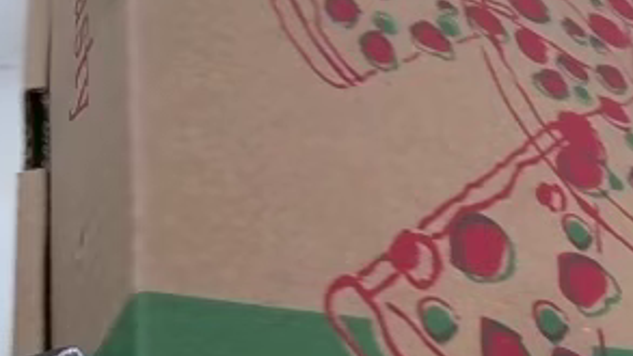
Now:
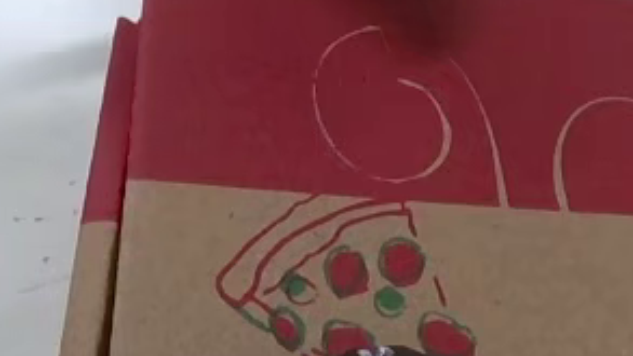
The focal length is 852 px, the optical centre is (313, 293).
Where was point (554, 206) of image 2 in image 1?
out of view
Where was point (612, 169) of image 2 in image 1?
out of view
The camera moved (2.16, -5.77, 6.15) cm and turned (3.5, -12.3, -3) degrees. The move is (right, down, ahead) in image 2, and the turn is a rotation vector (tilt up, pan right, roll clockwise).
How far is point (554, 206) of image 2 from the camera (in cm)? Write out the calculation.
In image 1: out of view, so can't triangulate
Depth ≈ 12.5 cm
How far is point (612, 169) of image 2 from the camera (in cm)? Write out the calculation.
In image 1: out of view, so can't triangulate
Depth ≈ 13.0 cm
